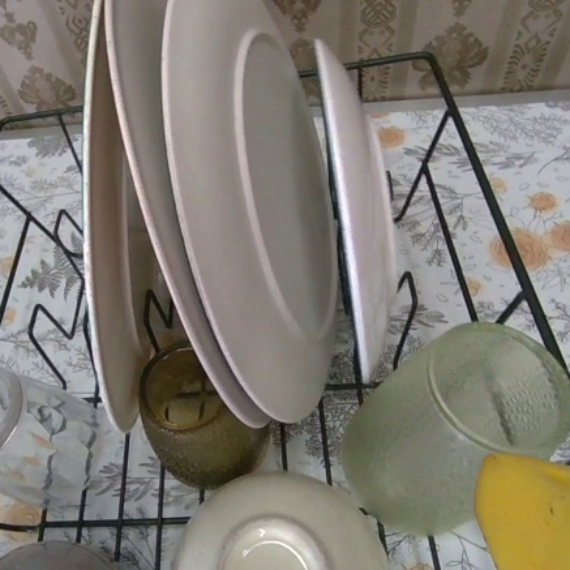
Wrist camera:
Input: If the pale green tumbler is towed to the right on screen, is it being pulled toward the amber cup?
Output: no
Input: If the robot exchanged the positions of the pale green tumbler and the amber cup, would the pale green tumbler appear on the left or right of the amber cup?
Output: left
